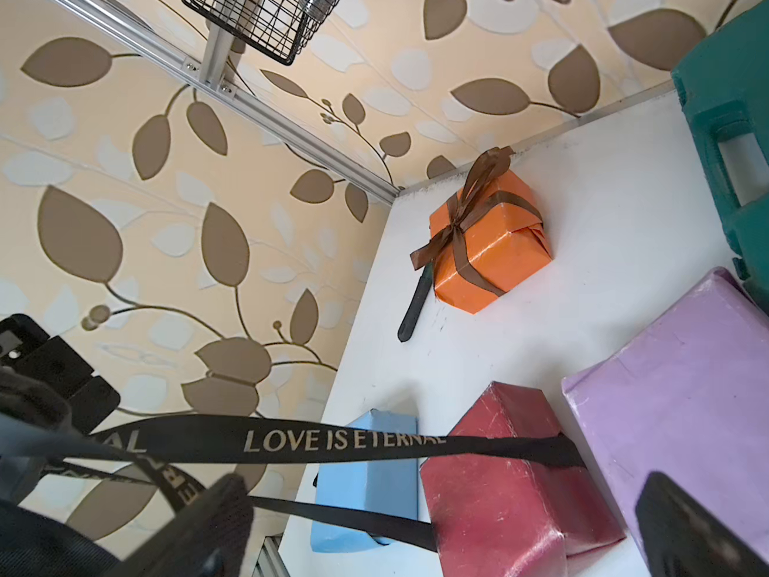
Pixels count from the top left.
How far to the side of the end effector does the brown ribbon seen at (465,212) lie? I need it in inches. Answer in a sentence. The left-right offset of the brown ribbon seen at (465,212) with respect to the end effector is 1.3 inches right.
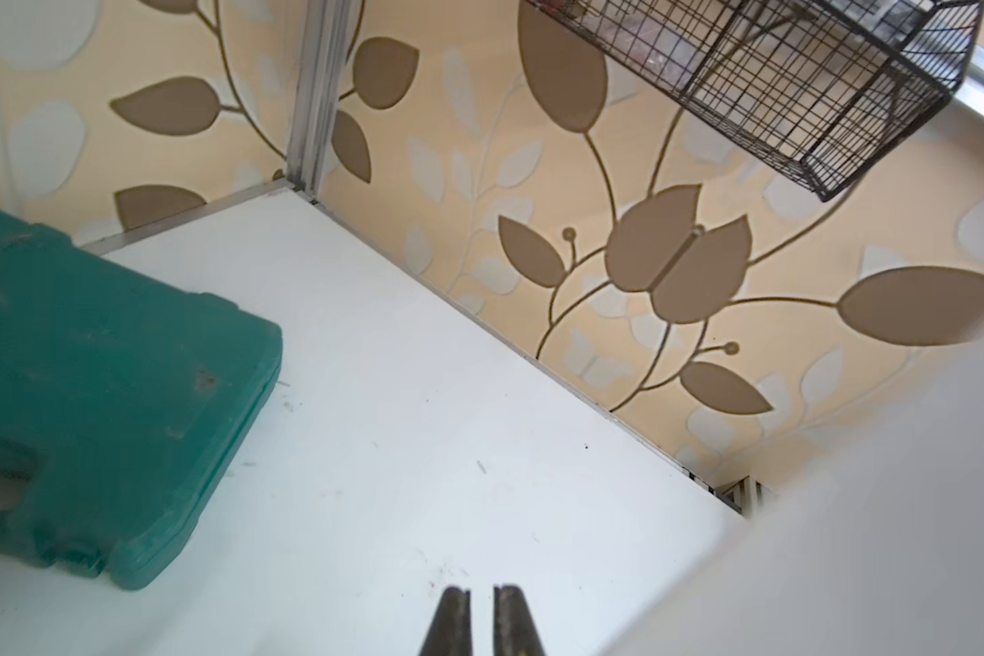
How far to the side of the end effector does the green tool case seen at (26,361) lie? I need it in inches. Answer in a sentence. The left-right offset of the green tool case seen at (26,361) with respect to the end effector is 10.9 inches left.
